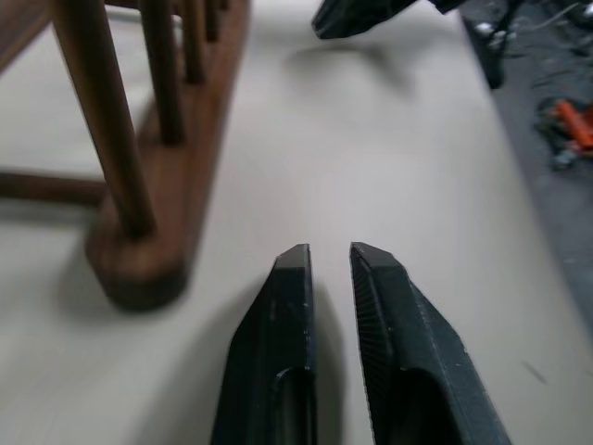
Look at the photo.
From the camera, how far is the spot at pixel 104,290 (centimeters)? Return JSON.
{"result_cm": 9.9}
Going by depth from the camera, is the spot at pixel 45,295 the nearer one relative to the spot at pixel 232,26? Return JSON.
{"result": true}
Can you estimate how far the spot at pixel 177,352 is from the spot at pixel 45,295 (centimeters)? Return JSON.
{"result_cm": 4.0}
